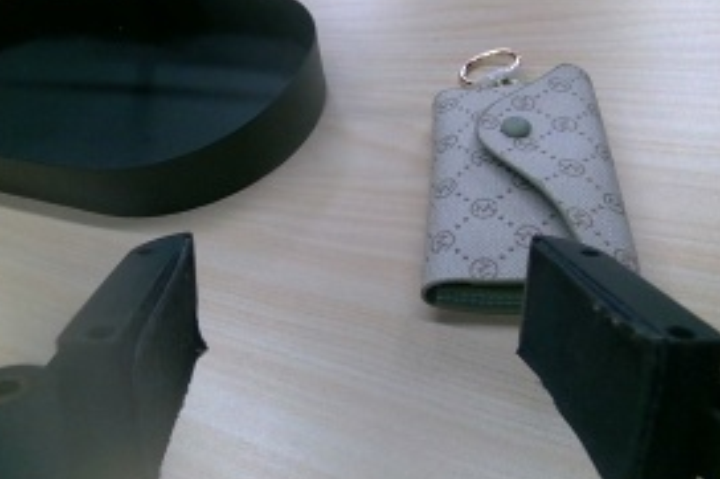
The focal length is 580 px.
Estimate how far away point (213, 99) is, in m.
0.30
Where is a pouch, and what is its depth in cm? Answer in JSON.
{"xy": [514, 186], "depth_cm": 19.5}
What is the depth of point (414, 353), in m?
0.19
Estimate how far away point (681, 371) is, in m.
0.07
